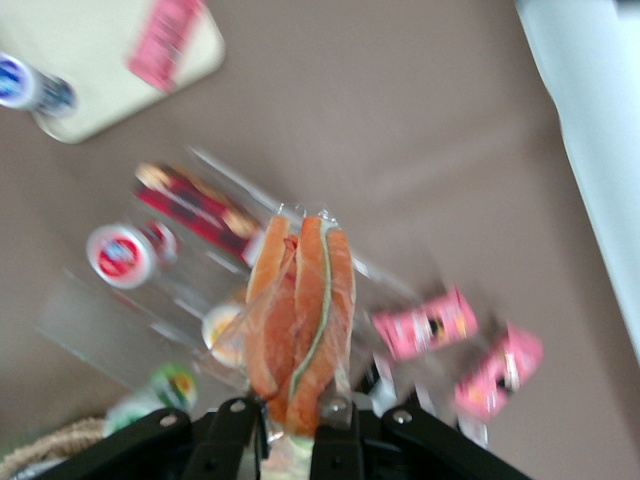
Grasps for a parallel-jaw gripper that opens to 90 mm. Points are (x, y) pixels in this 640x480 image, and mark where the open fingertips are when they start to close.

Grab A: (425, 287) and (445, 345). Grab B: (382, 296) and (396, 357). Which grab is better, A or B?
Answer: A

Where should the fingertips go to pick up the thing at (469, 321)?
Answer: [[416, 289], [433, 349]]

